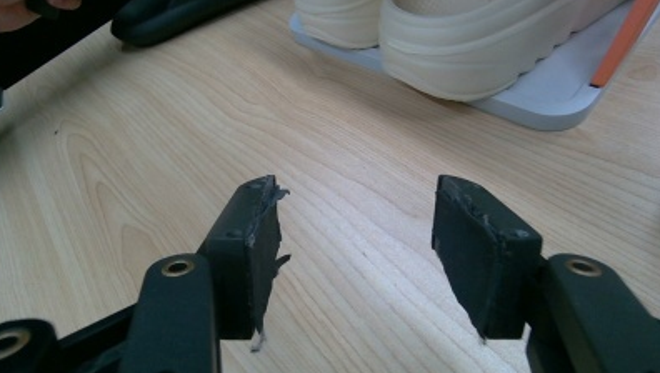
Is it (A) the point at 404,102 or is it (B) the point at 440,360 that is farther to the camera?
(A) the point at 404,102

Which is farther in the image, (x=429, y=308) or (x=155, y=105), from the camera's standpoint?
(x=155, y=105)

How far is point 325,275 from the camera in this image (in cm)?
19.0

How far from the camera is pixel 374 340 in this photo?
167mm

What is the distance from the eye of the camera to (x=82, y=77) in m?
0.383

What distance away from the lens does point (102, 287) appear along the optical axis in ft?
0.732

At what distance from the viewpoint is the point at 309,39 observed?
0.981 feet

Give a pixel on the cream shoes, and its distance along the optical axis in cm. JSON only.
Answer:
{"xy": [465, 35], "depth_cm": 18.1}

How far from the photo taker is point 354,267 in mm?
189

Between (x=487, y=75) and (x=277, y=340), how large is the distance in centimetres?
17.7

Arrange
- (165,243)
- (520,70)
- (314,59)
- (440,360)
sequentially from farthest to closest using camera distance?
(314,59)
(165,243)
(520,70)
(440,360)

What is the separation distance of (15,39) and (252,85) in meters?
0.354

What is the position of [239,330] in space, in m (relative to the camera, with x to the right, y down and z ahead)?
(-0.019, 0.030, 0.076)

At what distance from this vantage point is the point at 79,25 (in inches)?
17.93

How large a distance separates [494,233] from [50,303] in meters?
0.267

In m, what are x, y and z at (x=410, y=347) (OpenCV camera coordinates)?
(0.036, 0.072, 0.161)

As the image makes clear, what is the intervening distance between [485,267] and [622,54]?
0.184 meters

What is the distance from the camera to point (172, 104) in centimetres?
31.2
